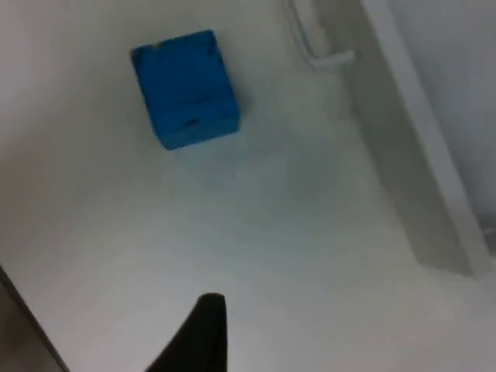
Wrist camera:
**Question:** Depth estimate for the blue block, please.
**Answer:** 26.6 cm

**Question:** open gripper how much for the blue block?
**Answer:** 4.9 cm

